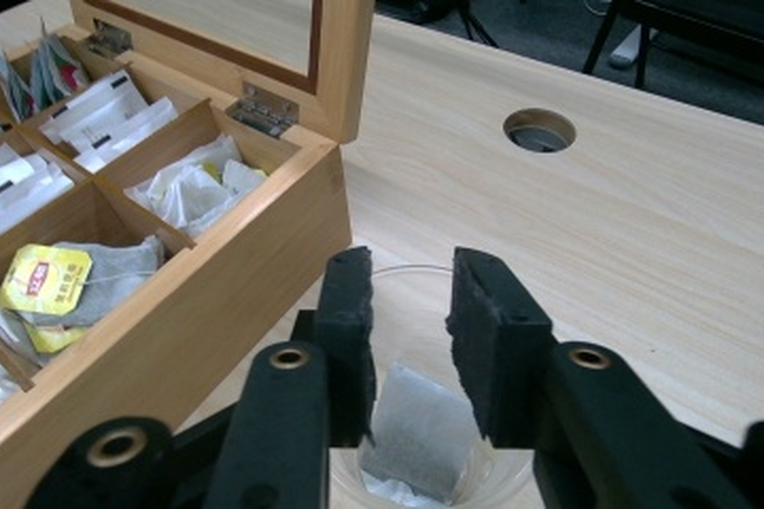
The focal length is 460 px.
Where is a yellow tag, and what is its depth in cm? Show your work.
Location: (45, 281)
Endpoints: (7, 275), (81, 284)
Size in pixels = sqrt((81 - 7)^2 + (284 - 275)^2) = 75 px
True size: about 3.1 cm
Depth = focal length * true size / size in pixels = 460 * 3.1 / 75 = 19.0 cm
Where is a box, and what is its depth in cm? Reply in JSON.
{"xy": [145, 365], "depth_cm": 17.5}
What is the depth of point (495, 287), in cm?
8.5
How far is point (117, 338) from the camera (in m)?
0.158
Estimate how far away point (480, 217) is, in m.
0.282
